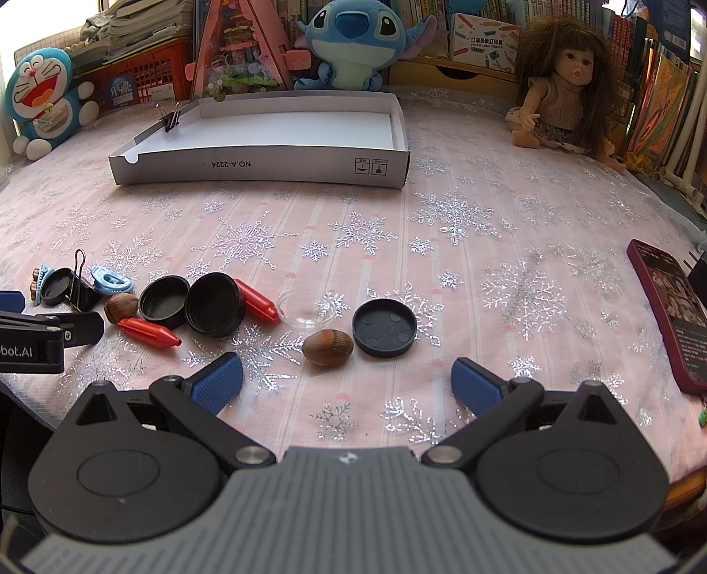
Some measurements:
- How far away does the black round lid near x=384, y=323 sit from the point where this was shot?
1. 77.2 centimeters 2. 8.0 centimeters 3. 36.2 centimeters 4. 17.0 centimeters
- 4.
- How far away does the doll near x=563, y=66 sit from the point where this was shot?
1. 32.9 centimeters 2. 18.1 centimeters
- 1.
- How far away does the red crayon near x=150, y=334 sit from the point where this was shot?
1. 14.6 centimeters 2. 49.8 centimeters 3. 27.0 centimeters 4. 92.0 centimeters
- 1.
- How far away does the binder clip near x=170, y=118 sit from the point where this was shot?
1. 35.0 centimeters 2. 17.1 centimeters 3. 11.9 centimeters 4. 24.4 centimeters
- 1.
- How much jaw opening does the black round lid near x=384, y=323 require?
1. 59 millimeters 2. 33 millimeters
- 2.
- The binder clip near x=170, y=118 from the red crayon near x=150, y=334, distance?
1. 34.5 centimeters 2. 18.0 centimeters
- 1.
